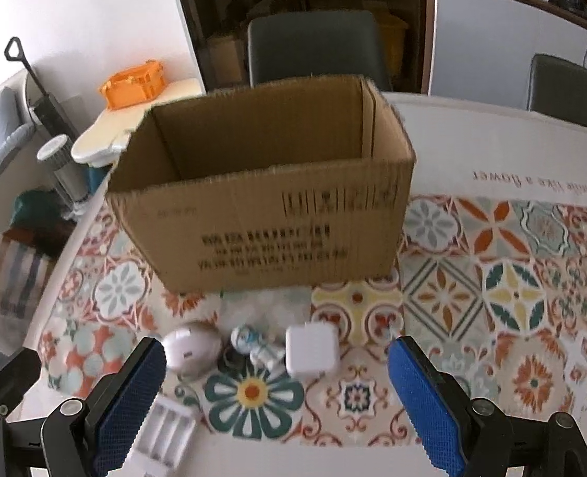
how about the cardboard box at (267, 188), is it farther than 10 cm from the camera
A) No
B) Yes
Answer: B) Yes
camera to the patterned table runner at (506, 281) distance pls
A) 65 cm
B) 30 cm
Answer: B) 30 cm
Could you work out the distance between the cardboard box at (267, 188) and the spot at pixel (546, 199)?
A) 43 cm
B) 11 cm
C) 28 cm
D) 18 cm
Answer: A) 43 cm
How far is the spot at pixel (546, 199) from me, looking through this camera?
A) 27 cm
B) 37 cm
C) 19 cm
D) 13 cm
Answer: B) 37 cm
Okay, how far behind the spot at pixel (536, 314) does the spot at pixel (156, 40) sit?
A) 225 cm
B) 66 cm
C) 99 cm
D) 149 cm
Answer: C) 99 cm
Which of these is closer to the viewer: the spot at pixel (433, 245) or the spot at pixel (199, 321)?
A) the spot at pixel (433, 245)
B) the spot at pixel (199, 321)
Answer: B) the spot at pixel (199, 321)
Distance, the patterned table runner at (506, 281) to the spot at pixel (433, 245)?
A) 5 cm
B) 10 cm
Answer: B) 10 cm
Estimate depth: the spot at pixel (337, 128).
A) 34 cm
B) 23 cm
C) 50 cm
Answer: A) 34 cm
